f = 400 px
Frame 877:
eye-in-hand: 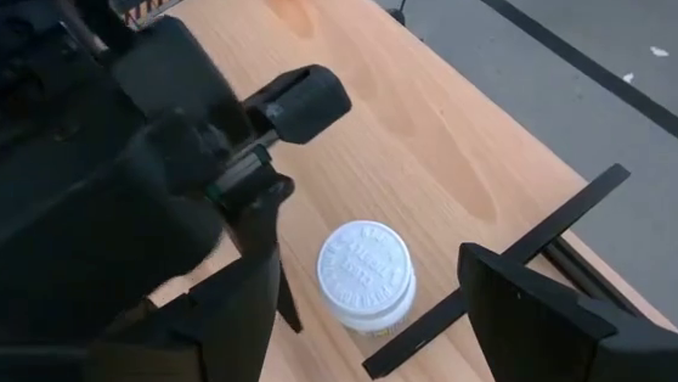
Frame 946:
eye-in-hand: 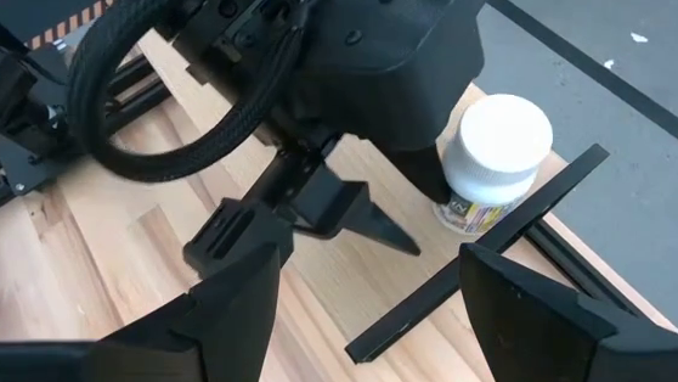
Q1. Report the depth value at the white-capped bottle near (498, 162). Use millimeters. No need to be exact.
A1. about 191 millimetres

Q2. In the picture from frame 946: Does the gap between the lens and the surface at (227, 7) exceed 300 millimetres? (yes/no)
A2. no

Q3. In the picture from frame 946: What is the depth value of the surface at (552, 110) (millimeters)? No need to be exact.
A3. about 1407 millimetres

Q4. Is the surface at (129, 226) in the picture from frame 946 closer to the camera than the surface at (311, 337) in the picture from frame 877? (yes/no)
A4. no

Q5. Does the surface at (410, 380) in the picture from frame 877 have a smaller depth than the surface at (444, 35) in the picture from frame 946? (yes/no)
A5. no

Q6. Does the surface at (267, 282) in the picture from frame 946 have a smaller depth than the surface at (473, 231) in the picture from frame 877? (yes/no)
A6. yes

